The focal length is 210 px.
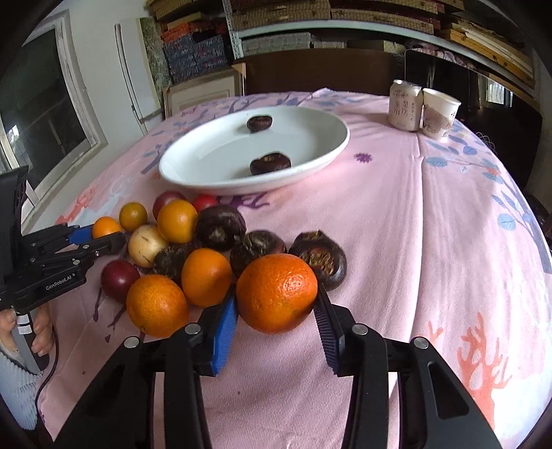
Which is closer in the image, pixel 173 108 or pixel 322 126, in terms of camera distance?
pixel 322 126

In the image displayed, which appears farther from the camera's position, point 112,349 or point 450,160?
point 450,160

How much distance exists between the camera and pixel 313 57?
794 millimetres

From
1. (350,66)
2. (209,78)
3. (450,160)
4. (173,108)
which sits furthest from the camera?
(173,108)

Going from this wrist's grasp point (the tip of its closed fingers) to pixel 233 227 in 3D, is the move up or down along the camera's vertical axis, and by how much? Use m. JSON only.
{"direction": "up", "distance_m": 0.043}

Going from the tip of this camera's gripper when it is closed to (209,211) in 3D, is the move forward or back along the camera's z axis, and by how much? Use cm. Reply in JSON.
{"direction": "forward", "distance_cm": 3.1}

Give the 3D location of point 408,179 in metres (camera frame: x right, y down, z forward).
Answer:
(0.153, -0.065, 0.207)

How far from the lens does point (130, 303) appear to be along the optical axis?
0.109m

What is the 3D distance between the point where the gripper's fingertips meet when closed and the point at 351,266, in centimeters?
6.1

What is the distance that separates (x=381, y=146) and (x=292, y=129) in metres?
0.142

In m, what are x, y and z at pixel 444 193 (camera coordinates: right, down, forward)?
(0.189, -0.047, 0.182)

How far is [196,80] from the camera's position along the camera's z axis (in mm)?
1010

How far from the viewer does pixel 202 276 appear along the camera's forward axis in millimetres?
130

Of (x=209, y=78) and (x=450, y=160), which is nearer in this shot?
(x=450, y=160)

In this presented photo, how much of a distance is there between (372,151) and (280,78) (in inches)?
39.44

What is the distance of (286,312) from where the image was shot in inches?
3.89

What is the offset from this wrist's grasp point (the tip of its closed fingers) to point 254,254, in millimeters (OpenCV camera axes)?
(-16, -24, 9)

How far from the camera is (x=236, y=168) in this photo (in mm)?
251

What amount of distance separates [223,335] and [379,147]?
29.8cm

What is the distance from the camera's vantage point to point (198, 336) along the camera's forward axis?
71mm

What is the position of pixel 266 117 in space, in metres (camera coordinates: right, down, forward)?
(-0.017, -0.197, 0.315)

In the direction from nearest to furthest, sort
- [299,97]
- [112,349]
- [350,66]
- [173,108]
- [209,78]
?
1. [112,349]
2. [299,97]
3. [350,66]
4. [209,78]
5. [173,108]

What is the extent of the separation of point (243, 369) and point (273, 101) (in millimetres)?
543

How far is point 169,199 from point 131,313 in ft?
0.378

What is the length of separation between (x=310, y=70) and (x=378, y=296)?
1151 millimetres

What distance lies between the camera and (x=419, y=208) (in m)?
0.176

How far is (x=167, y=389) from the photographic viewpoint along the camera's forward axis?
0.044m
